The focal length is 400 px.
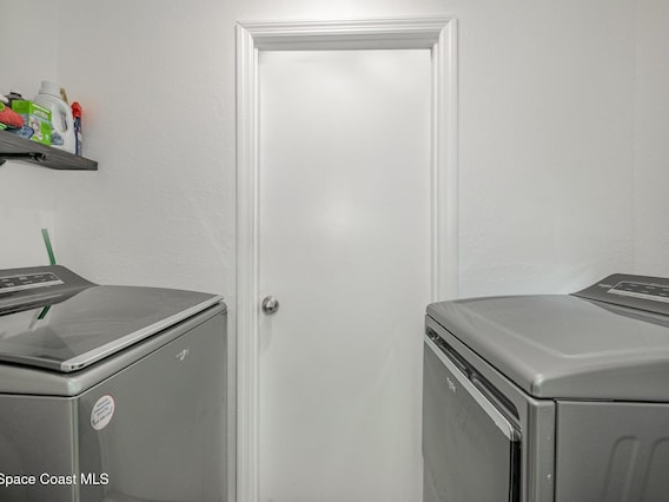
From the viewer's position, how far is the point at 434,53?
155 centimetres

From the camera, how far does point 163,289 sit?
141cm

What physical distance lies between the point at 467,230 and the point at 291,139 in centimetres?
77

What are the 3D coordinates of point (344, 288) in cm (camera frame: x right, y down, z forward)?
(4, 15, 162)

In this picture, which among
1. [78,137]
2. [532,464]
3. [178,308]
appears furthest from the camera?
[78,137]

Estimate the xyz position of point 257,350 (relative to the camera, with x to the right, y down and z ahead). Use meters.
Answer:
(-0.31, 0.40, 1.62)

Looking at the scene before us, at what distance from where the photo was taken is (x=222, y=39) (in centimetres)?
154

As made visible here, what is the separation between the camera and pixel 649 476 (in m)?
0.70

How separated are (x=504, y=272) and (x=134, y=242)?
4.72ft

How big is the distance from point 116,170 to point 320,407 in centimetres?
126

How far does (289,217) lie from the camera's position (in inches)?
63.7

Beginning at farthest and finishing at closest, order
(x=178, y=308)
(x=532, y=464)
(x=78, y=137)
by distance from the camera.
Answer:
(x=78, y=137), (x=178, y=308), (x=532, y=464)

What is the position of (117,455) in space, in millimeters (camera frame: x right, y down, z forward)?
(-418, 393, 761)

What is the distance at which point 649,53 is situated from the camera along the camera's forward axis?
146 cm

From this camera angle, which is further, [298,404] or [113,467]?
[298,404]

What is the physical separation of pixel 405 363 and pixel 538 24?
137 cm

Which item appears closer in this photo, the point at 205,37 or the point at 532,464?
the point at 532,464

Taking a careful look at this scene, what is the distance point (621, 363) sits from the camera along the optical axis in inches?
27.2

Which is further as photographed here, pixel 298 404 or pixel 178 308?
pixel 298 404

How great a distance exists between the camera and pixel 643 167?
1.48 m

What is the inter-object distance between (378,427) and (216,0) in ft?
5.90

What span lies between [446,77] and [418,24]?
0.73ft

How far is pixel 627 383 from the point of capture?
2.26 ft
